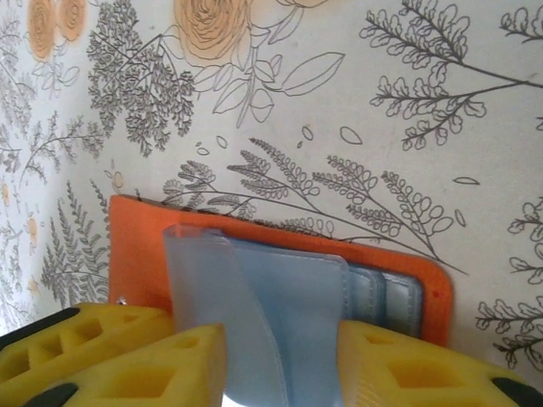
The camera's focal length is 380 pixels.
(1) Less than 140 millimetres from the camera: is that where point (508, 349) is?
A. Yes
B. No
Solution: A
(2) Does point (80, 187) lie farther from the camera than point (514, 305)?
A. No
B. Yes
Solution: B
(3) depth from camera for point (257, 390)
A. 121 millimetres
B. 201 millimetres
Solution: A
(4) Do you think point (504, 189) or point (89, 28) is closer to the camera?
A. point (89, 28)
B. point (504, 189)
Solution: B
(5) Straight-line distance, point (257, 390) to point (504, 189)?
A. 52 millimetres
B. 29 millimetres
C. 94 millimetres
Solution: C
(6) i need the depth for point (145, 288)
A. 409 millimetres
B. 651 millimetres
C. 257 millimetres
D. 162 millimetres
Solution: D
